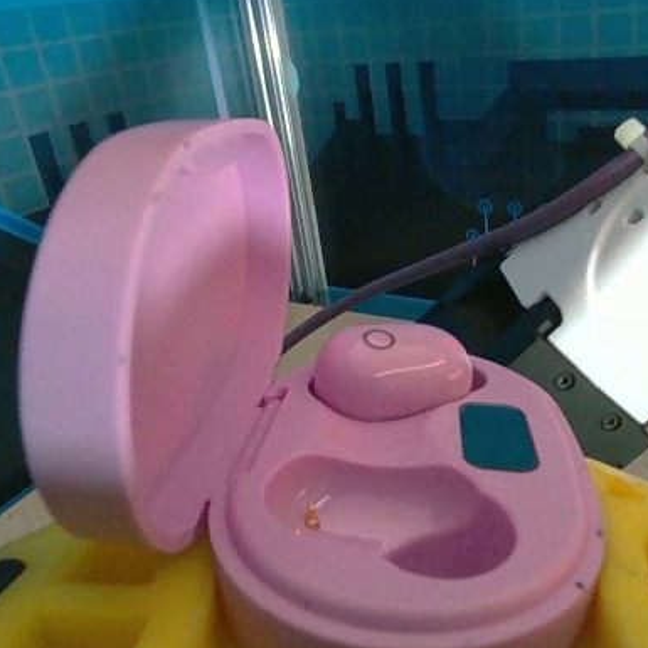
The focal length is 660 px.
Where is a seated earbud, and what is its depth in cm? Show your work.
Position in the image: (382, 372)
Endpoints: (315, 371), (472, 371)
Apparent size = 472 - 315 = 157 px
True size ≈ 2.0 cm
Distance = focal length * true size / apparent size = 660 * 2.0 / 157 = 8.4 cm
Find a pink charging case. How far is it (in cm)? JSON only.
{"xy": [438, 532], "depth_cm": 6.4}
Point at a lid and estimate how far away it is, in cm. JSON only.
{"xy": [160, 280], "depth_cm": 6.8}
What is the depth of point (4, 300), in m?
0.581
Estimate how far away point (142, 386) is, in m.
0.064
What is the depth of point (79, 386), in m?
0.046
